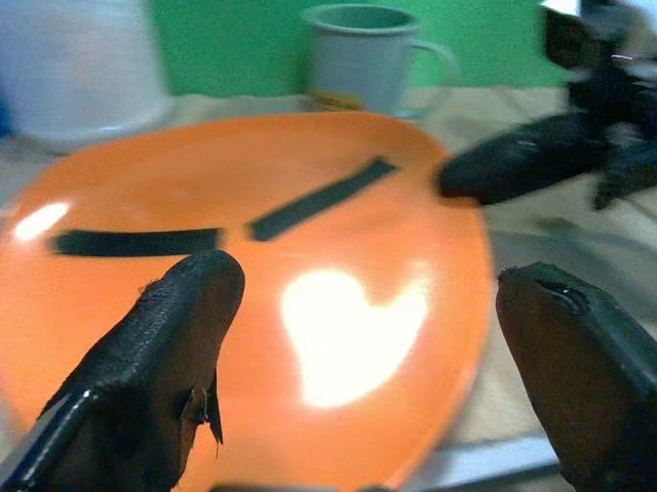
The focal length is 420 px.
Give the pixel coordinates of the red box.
I don't see any red box in this image.
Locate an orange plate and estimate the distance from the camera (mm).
x=309, y=257, 214 millimeters
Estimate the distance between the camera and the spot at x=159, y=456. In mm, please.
64 millimeters or so.
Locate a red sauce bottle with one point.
The camera can't see the red sauce bottle from here.
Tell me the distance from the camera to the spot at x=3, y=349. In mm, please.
160 millimeters from the camera.
